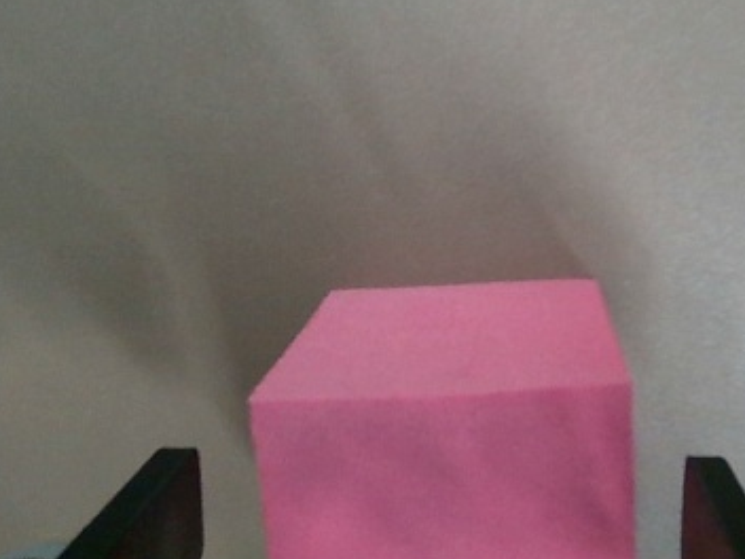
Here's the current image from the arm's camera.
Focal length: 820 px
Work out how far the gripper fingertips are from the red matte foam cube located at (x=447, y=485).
Approximately 4.3 centimeters.
